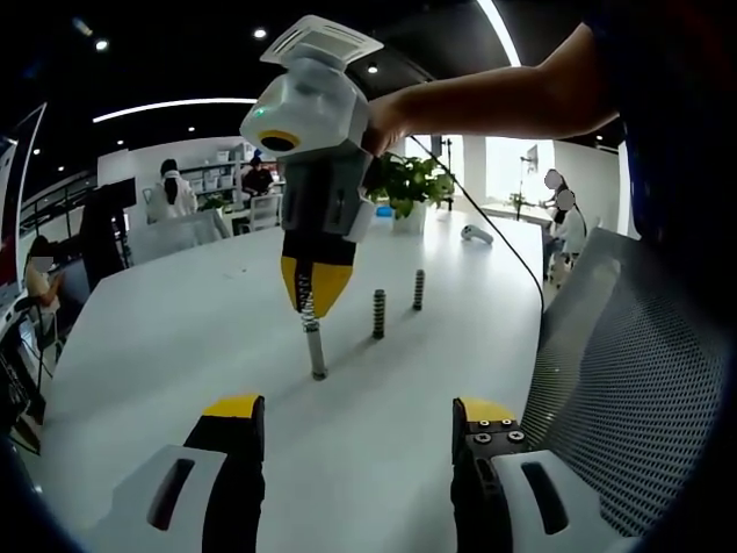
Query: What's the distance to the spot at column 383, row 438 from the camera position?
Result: 158 millimetres
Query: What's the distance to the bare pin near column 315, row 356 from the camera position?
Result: 215 millimetres
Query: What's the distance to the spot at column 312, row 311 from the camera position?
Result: 196 millimetres
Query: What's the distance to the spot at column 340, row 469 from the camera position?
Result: 131 millimetres
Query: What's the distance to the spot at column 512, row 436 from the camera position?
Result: 65 millimetres
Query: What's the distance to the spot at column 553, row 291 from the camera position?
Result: 2420 millimetres
